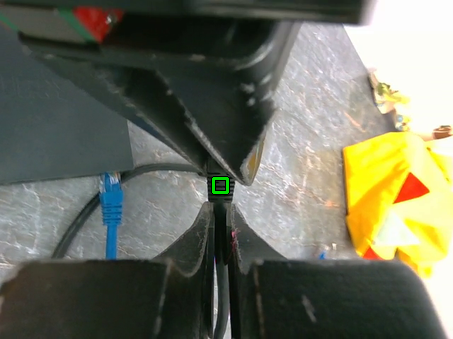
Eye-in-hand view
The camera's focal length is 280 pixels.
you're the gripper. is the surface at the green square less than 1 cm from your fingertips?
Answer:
no
